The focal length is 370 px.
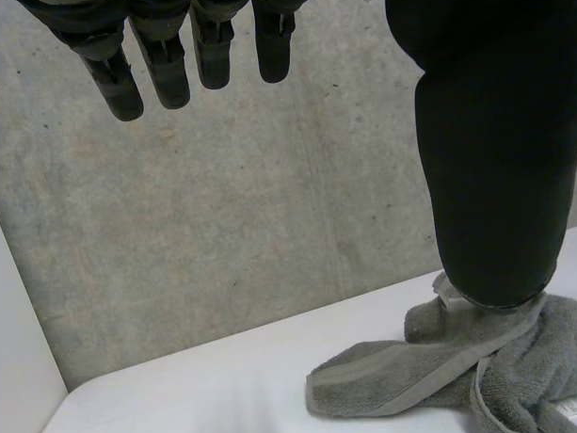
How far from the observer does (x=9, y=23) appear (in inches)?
23.95

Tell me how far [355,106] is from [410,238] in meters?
0.30

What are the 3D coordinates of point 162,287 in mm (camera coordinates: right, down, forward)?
(-243, 137, 709)

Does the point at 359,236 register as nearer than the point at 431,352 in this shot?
No

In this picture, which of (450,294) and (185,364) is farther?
(185,364)

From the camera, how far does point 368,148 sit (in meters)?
0.74

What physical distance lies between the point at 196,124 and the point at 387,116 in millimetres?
373

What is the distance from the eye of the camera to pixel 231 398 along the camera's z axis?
53.4 centimetres

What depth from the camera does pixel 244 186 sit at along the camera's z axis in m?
0.71

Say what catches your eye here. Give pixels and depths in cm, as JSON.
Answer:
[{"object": "towel", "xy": [429, 379], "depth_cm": 39.9}]

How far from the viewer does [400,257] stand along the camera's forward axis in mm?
788

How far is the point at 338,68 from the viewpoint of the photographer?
710 millimetres

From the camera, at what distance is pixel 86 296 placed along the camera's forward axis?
27.05 inches

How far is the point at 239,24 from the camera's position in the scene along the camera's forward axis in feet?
2.19

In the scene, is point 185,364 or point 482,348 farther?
point 185,364

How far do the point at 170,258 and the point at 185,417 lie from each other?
289 mm

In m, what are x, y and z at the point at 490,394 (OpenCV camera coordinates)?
(0.194, 0.171, 0.348)

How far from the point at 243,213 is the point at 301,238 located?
128 mm
